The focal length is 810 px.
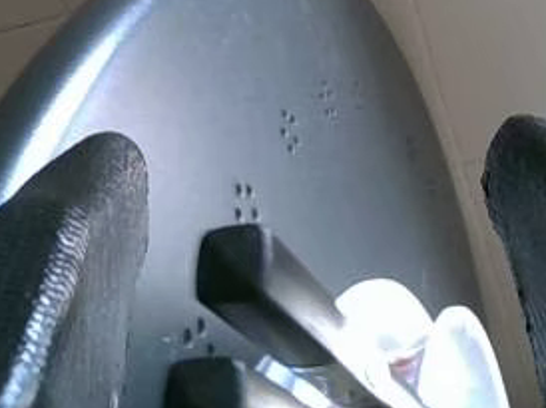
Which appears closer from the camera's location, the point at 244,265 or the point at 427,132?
the point at 244,265

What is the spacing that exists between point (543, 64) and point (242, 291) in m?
0.470

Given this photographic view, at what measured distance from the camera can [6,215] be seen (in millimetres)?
76

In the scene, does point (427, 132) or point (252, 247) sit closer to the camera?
point (252, 247)

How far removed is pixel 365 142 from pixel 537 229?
1.036ft

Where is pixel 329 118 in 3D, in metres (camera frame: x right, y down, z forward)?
(0.025, -0.038, 0.353)

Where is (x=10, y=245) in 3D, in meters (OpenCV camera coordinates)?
(-0.023, 0.004, 0.071)

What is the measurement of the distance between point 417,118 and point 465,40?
0.198ft

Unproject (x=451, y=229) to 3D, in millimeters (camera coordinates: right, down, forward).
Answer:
(127, 17, 588)

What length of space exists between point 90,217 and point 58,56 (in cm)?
13.0

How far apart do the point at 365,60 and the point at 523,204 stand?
0.336 metres

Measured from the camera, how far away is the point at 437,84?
0.558 metres

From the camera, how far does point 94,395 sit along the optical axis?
7.4 centimetres

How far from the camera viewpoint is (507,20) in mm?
513

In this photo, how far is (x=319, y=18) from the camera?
1.162ft

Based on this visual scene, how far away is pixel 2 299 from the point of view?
65 millimetres

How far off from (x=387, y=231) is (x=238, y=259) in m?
0.311

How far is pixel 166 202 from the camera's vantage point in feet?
0.728

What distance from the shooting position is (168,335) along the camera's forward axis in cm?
21.2

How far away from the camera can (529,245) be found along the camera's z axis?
9.1cm
